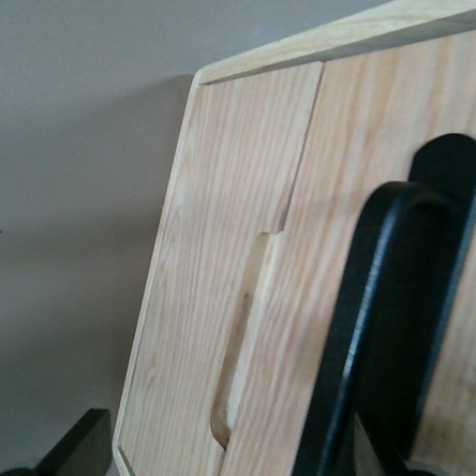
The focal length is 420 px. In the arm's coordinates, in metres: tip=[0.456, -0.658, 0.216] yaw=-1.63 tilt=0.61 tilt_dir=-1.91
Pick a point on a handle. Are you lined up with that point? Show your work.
Handle: at (375, 355)
Going straight down, the gripper lands at: (95, 260)
Gap right in the image ≈ 0.032 m
Gap up in the image ≈ 0.029 m (as if seen from straight overhead; perspective puts the point's pixel below the landing spot)
Image right, in the arm's axes = (cos(yaw), sin(yaw)) = (cos(-1.63), sin(-1.63)) = (-0.059, -0.998)
Image up, in the arm's axes = (-sin(yaw), cos(yaw)) = (0.998, -0.059)
Move = gap right × image right + gap up × image up = 0.032 × (-0.059, -0.998) + 0.029 × (0.998, -0.059) = (0.027, -0.034) m
Goal = tip + move = (0.456, -0.658) + (0.027, -0.034) = (0.483, -0.692) m
Length of the move = √(0.027² + (-0.034)²) = 0.043 m
Lined up (within 0.02 m)? 0.043 ≥ 0.02, so no
